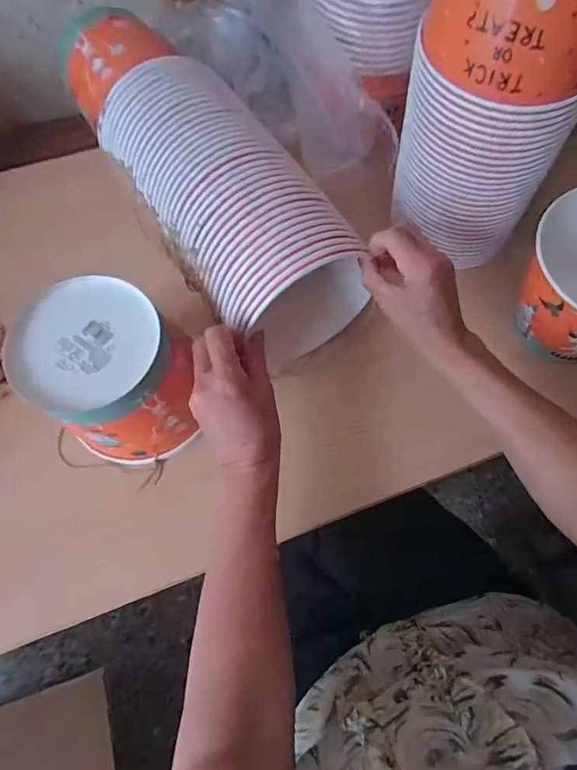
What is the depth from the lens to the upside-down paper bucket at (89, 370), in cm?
46.4
